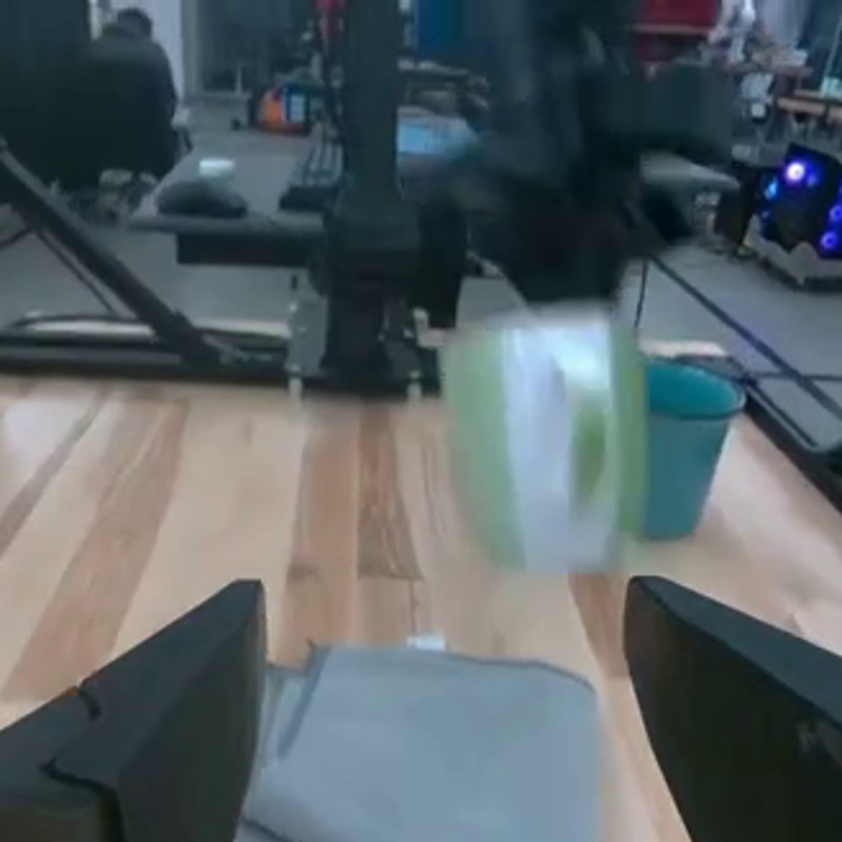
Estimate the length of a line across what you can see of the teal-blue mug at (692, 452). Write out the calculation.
Actual size ≈ 11.9 cm
Edges: (690, 532), (695, 366)
Size in pixels = √((695 - 690)² + (532 - 366)²) = 166 px
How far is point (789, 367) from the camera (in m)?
3.311
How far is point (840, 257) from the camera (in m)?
4.279
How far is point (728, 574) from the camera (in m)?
0.539
